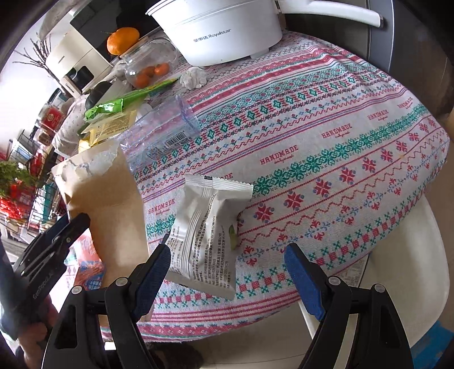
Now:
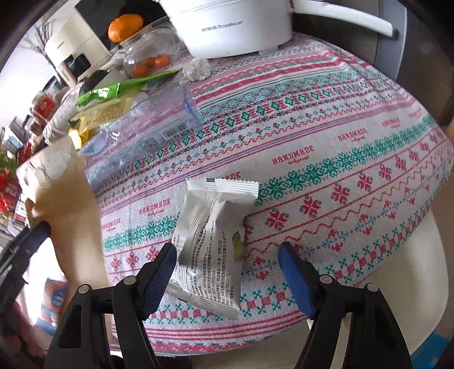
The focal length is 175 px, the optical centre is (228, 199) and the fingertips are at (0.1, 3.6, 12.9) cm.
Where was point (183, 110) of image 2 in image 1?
[181, 121]
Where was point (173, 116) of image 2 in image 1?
[172, 126]
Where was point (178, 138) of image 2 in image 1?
[179, 145]
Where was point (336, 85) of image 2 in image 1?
[324, 83]
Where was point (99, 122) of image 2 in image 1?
[108, 134]
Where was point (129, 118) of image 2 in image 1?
[135, 129]
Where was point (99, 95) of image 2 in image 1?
[105, 109]
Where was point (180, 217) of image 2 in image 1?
[179, 210]
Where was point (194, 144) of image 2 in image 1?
[193, 149]
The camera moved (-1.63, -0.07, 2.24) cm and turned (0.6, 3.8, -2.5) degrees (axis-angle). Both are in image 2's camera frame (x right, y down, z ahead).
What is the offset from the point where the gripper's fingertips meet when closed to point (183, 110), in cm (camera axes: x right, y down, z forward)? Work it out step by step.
In image 1: (181, 121)
Lens distortion: significant, but it mostly cancels in the depth
Corrected for the turn = (181, 121) rotated by (-0.6, -3.8, 2.5) degrees = (172, 119)
Disparity in x = 172 - 183 = -11 px
Pixels from centre = 172 - 228 = -56 px
Depth = (focal length * move right - pixels from centre * move ahead) / disparity = (175 * (-1.63) - (-56) * 2.24) / (-11) = (-285.25 - (-125.44)) / (-11) = -159.81 / (-11) = 14.5 cm
Right of the camera: about -4.2 cm
Down from the camera: about -8.3 cm
Offset = (right, down, depth) - fingertips = (-4.2, -8.3, 14.5) - (0.1, 3.6, 12.9) = (-4.3, -11.9, 1.6) cm
Would the fingertips close on that exact spot? no
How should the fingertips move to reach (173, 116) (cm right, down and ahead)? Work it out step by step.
In image 1: (172, 126)
Lens distortion: too large to triangulate
Depth: about 14.5 cm
Right of the camera: about -5.2 cm
Down from the camera: about -7.8 cm
Offset = (right, down, depth) - fingertips = (-5.2, -7.8, 14.5) - (0.1, 3.6, 12.9) = (-5.3, -11.4, 1.6) cm
Would the fingertips close on that exact spot? no
